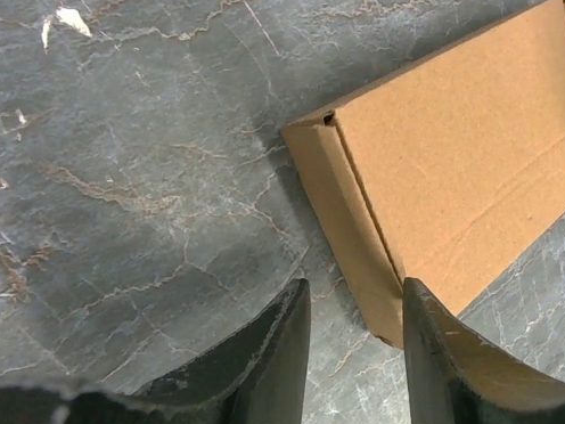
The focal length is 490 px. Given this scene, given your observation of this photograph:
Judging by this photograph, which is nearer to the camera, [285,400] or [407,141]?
[285,400]

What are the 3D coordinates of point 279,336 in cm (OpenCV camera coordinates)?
(0.0, 2.5, 9.9)

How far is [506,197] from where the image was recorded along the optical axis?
0.568 feet

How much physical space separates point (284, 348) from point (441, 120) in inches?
3.79

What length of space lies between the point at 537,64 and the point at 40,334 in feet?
0.61

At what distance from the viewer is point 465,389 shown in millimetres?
66

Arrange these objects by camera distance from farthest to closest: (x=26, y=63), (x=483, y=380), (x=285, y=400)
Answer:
1. (x=26, y=63)
2. (x=285, y=400)
3. (x=483, y=380)

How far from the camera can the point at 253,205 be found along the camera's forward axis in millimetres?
154

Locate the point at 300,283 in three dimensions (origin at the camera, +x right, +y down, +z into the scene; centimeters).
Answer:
(0.5, 2.0, 14.0)

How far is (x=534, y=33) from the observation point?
7.01 inches

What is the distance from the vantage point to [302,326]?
0.12 meters

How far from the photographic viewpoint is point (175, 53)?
140 millimetres

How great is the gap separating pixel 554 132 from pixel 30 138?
179 mm

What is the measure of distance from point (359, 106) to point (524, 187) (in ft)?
0.27

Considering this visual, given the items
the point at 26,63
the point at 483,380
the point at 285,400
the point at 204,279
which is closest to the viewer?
the point at 483,380

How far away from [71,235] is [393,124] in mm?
92

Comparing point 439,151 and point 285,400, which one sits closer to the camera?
point 285,400

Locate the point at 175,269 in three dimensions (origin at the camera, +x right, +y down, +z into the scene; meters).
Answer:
(-0.029, 0.016, 0.144)

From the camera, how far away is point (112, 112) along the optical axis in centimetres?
13.4

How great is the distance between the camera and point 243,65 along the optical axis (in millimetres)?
149

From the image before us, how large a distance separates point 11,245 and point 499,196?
0.15 m

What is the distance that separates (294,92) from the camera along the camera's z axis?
0.16 metres

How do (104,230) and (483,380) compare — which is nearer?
(483,380)
